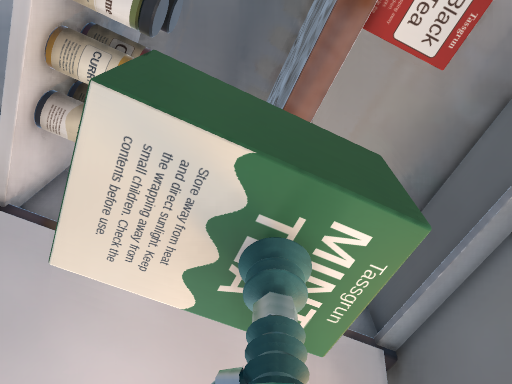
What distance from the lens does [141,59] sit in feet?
0.415

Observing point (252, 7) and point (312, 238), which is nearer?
point (312, 238)

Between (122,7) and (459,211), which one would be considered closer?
(122,7)

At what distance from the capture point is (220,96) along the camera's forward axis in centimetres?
13.1

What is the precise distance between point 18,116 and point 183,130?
332 millimetres

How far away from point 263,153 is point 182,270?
0.169 ft

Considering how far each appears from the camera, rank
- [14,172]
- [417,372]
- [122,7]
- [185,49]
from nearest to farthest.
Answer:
[122,7], [14,172], [417,372], [185,49]

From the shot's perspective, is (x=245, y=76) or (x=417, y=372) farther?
(x=245, y=76)

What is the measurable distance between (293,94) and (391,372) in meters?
0.381

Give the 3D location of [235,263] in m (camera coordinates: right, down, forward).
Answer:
(-0.007, 0.024, 0.122)

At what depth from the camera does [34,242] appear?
0.365 metres

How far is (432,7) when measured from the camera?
31.6 centimetres

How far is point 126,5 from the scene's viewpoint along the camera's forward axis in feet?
1.065

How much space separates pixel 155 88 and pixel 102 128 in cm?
2.0

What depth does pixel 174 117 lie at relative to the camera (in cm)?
9.9

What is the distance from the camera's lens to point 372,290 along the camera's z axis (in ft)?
0.413

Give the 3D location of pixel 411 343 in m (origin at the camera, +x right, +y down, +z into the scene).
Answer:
(0.197, 0.192, 0.457)

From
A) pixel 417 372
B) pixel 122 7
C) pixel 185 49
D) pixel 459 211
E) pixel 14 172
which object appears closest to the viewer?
pixel 122 7

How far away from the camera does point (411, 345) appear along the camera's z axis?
1.495 ft

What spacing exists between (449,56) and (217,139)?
322mm

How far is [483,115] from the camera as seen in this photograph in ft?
1.552

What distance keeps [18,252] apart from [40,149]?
0.133 m

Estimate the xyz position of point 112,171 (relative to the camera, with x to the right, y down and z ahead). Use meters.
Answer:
(-0.043, -0.006, 0.107)
